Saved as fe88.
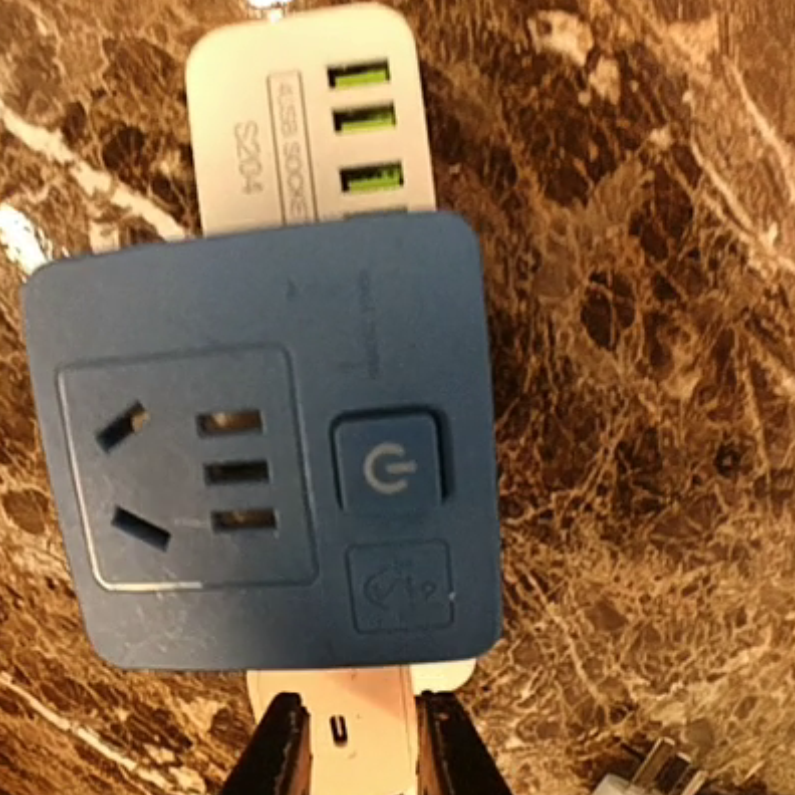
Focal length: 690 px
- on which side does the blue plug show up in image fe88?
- Left
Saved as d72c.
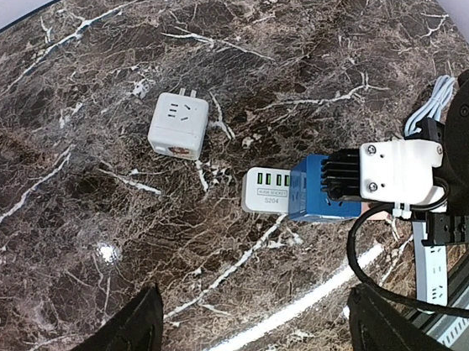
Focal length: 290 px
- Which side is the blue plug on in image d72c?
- Right
